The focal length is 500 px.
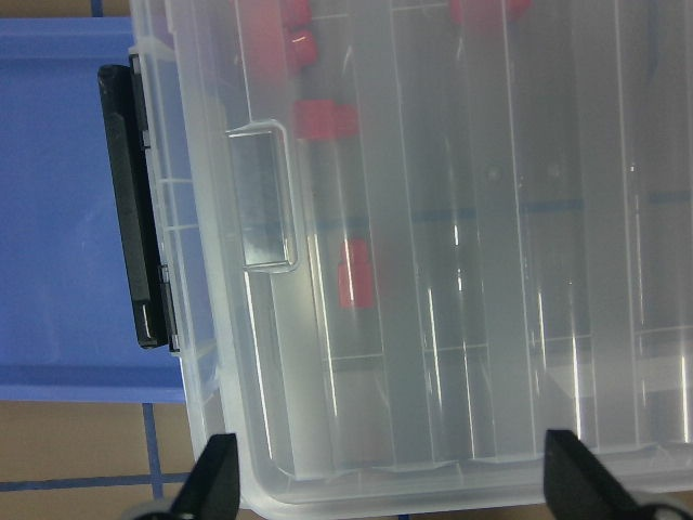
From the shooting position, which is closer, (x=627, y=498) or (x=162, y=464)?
(x=627, y=498)

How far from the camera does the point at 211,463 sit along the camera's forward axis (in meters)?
0.127

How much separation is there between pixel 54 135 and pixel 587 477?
0.497m

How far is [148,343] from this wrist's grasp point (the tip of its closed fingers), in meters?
0.210

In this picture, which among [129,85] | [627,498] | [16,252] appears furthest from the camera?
[16,252]

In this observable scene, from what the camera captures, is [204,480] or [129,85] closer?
[204,480]

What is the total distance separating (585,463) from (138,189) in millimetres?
282

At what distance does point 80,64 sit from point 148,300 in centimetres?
26.6

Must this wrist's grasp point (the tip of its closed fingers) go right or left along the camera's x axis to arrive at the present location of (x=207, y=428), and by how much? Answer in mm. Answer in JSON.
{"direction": "left", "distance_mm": 92}

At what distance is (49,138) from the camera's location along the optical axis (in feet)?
1.500

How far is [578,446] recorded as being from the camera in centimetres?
12.9

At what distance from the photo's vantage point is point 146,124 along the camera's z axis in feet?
0.945

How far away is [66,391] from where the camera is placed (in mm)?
471

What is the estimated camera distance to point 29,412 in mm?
490

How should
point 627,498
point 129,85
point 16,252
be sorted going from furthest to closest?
point 16,252 > point 129,85 > point 627,498

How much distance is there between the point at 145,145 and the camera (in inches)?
11.45

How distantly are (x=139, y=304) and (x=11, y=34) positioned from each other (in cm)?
29.4

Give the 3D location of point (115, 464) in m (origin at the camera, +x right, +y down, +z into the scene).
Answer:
(-0.231, 0.200, 0.495)

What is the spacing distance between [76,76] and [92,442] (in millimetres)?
347

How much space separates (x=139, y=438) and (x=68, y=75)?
346 mm

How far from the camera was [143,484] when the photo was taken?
498 millimetres

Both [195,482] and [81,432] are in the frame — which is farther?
[81,432]

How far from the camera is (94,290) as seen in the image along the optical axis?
47.2 centimetres

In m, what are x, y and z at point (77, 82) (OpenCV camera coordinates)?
(-0.245, -0.161, 0.451)

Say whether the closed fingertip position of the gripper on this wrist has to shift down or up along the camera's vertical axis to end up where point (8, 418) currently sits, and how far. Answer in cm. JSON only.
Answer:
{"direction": "down", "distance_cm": 9.7}

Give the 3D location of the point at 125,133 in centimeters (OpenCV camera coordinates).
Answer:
(-13.7, -7.8, 30.7)

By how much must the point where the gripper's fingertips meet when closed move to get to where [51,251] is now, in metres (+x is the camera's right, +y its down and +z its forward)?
(-0.291, -0.067, 0.309)
